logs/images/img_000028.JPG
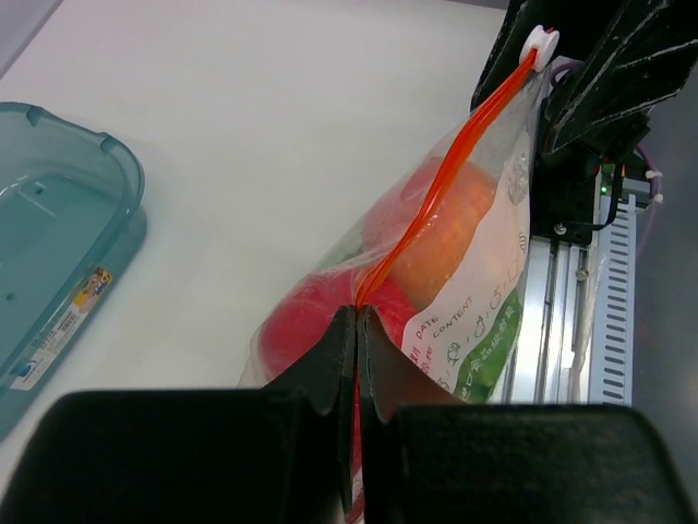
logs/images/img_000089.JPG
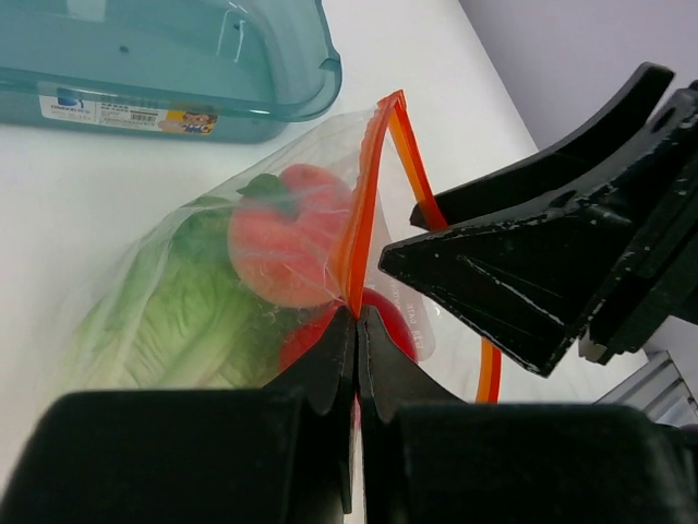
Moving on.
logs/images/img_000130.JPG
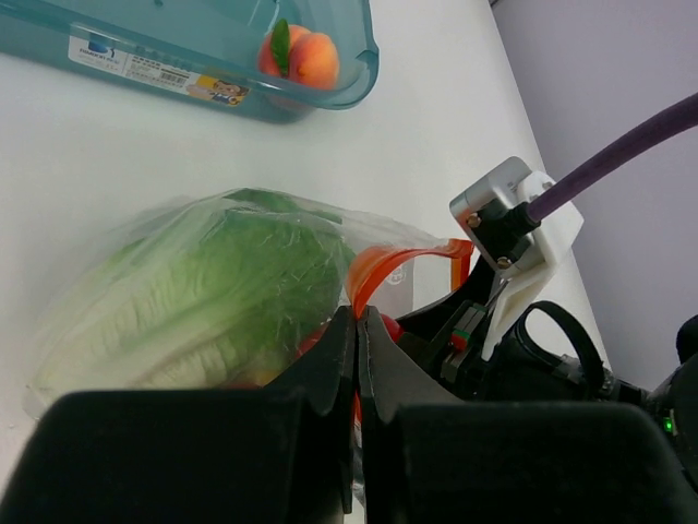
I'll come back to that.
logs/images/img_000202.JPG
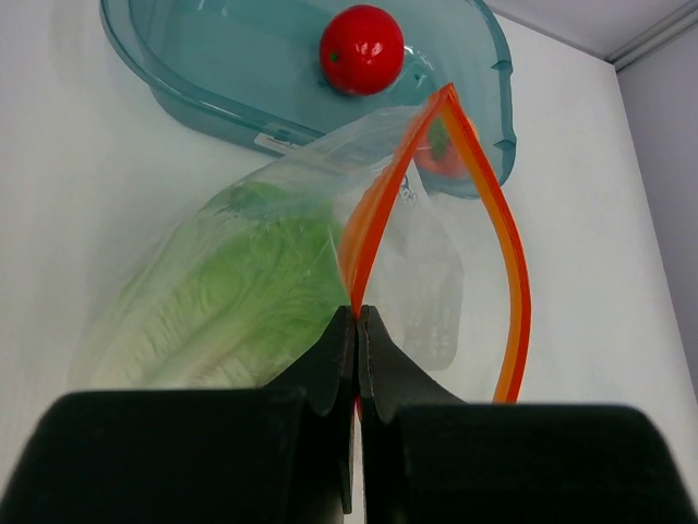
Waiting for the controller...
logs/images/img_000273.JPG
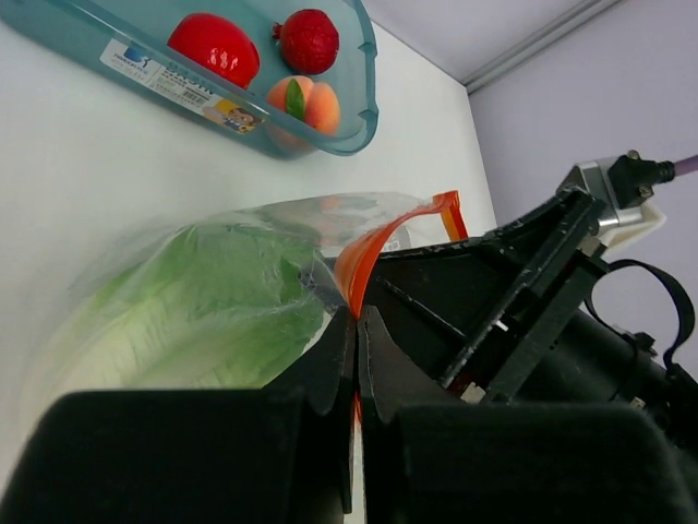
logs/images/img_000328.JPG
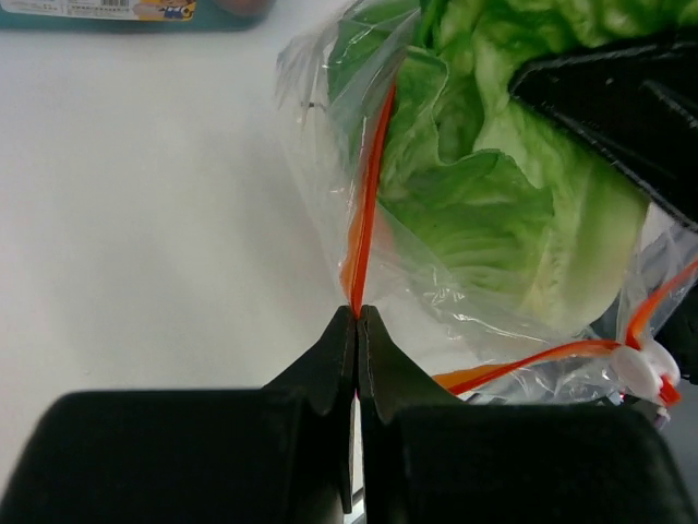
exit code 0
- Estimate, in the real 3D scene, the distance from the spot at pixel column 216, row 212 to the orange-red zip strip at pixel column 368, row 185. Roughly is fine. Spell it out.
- twenty-one centimetres
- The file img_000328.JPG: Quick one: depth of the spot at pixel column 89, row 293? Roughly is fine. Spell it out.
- twenty-eight centimetres
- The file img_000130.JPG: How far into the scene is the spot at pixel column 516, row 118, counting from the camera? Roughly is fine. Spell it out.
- sixty-eight centimetres
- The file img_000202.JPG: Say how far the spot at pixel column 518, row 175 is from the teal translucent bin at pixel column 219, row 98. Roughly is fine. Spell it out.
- forty centimetres
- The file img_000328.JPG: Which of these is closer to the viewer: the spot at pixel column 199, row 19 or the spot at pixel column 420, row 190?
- the spot at pixel column 420, row 190
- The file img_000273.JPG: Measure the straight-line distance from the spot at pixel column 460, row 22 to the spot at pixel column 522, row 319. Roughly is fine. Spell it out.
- seventy-two centimetres
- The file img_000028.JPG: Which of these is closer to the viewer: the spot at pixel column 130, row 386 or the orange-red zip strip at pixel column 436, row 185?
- the orange-red zip strip at pixel column 436, row 185
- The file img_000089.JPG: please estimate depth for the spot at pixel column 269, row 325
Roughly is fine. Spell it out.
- twenty-three centimetres
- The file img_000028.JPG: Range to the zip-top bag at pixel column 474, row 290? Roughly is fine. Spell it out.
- eighteen centimetres
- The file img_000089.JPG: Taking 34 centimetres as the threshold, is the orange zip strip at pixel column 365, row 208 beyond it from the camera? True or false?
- false
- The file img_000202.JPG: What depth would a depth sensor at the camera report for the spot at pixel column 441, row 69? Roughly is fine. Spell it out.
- fifty centimetres
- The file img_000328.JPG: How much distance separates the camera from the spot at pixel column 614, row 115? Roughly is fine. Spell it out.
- thirteen centimetres
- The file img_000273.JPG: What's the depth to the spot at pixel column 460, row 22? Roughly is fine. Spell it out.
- seventy-two centimetres
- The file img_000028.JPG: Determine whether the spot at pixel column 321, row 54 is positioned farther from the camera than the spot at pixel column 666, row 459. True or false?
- true
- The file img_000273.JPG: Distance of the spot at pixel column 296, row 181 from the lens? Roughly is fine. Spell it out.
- forty-six centimetres
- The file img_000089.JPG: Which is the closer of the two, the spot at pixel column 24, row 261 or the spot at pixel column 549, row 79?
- the spot at pixel column 24, row 261
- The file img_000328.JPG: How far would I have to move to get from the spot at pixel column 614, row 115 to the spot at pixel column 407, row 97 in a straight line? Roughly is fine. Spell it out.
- seven centimetres
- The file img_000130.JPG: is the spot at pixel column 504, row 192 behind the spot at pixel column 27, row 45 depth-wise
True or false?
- false
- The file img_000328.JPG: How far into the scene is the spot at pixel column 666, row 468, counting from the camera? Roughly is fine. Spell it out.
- three centimetres
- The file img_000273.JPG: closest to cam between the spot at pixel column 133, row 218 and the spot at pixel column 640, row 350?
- the spot at pixel column 640, row 350
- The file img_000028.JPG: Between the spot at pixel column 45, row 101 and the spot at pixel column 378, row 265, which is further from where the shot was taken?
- the spot at pixel column 45, row 101
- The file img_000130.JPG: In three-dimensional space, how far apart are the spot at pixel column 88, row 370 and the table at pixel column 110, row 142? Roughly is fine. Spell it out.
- seventeen centimetres
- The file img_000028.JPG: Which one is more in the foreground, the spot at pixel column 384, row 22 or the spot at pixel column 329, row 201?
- the spot at pixel column 329, row 201
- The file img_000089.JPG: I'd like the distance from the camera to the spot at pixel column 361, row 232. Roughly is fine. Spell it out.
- fifteen centimetres
